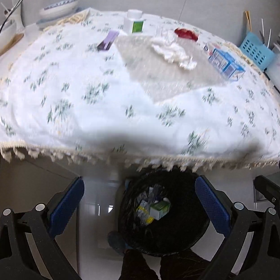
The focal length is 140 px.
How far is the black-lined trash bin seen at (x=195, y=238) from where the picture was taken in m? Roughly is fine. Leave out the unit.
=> 0.32
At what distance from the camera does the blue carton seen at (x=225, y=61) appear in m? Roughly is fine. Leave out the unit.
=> 0.24
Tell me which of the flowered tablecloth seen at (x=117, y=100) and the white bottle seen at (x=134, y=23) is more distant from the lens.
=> white bottle
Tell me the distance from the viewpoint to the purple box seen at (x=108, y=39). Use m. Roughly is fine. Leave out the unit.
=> 0.25
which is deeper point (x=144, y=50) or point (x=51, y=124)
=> point (x=144, y=50)
